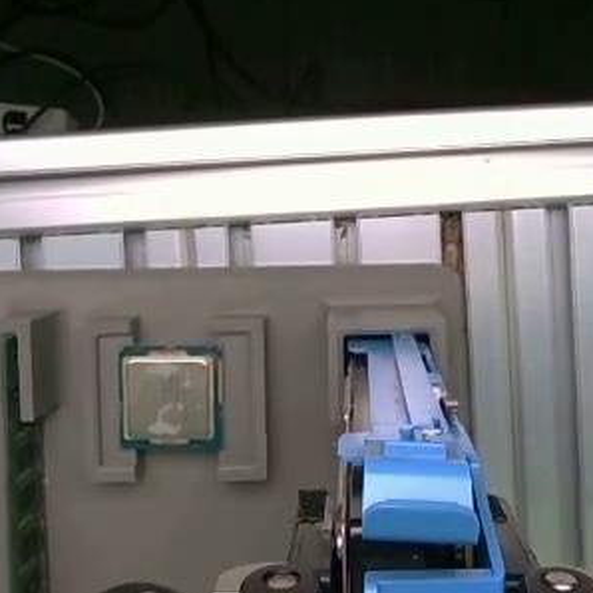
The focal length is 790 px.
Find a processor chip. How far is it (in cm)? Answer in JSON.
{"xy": [170, 400], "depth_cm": 27.9}
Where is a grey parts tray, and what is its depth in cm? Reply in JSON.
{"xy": [170, 518], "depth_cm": 29.2}
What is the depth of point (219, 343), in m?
0.28
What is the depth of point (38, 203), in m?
0.30
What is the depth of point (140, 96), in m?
1.14
